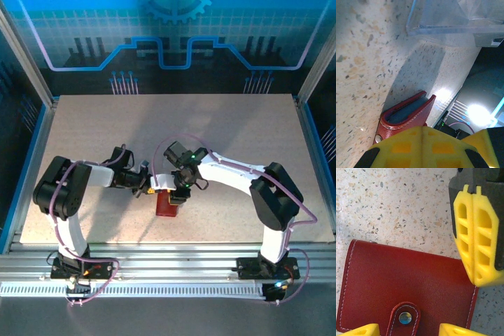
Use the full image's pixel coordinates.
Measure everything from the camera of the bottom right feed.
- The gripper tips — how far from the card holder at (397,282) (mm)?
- 41 mm
